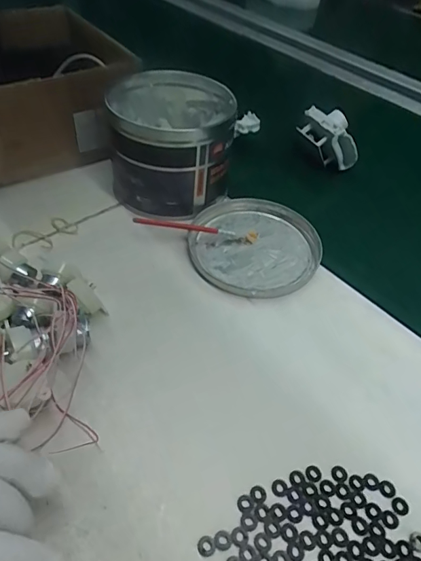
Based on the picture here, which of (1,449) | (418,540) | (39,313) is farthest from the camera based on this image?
(39,313)

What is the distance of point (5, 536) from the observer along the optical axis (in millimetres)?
207

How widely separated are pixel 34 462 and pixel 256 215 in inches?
12.56

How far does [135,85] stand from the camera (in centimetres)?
45.6

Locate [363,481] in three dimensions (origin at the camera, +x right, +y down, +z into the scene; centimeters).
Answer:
(10.2, 13.4, 28.5)

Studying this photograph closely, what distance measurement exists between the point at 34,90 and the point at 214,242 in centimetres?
22.8

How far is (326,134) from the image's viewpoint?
520 millimetres

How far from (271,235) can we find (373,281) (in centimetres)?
39.1

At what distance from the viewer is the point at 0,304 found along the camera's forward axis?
1.066ft

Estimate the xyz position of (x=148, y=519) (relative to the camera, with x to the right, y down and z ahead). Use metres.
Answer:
(-0.038, 0.146, 0.261)

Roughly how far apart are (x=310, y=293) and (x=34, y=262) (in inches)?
9.62

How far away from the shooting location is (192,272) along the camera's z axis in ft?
1.32

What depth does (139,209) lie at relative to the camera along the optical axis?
1.454 feet

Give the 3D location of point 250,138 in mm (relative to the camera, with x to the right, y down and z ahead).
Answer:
(51, -183, 553)

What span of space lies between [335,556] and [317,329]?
0.17 meters

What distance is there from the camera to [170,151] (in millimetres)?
385

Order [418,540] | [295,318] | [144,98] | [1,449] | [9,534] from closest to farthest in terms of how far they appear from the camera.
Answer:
1. [9,534]
2. [1,449]
3. [418,540]
4. [295,318]
5. [144,98]

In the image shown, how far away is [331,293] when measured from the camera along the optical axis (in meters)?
0.39

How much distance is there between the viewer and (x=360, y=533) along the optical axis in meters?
0.26

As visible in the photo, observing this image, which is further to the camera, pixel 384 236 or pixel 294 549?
pixel 384 236

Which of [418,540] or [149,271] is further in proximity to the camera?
[149,271]

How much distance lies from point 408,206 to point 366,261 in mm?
118

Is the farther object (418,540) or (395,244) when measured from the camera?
(395,244)
